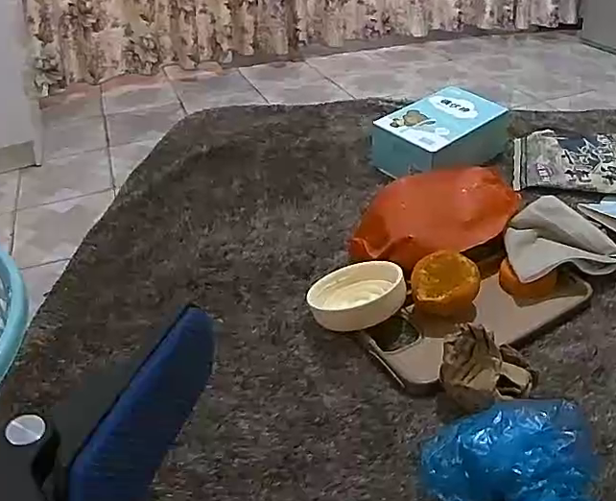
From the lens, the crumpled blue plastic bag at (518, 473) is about 219 mm away.
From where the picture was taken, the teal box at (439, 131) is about 484 mm away.
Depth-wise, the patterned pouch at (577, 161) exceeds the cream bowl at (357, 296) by 127 mm.
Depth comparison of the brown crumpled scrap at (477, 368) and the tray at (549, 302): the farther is the tray.
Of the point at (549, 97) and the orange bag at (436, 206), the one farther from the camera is the point at (549, 97).
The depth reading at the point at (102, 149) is 1842 mm.
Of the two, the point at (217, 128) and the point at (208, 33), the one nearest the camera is the point at (217, 128).
